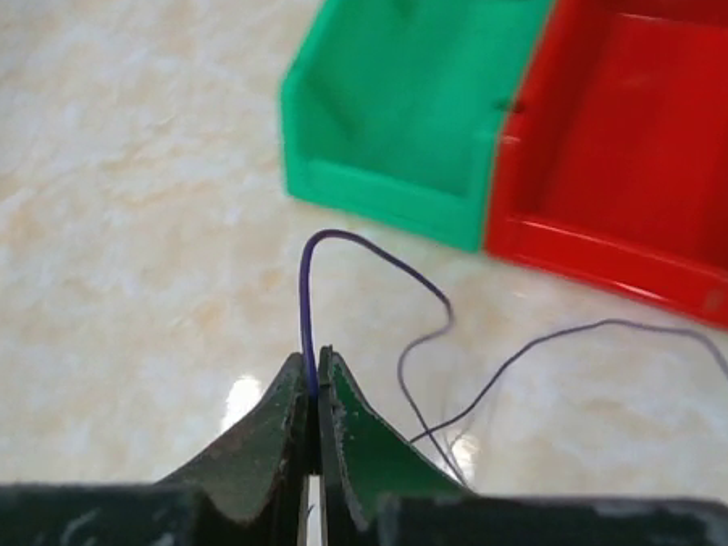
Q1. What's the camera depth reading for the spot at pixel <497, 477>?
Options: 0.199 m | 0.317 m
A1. 0.317 m

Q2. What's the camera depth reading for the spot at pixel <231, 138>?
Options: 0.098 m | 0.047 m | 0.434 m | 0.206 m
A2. 0.434 m

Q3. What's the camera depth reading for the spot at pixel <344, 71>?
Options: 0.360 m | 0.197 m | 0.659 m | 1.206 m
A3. 0.360 m

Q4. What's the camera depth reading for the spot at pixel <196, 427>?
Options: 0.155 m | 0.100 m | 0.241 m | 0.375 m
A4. 0.375 m

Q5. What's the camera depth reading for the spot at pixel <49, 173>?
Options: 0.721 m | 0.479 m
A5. 0.479 m

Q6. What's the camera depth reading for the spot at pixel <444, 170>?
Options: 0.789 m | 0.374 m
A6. 0.374 m

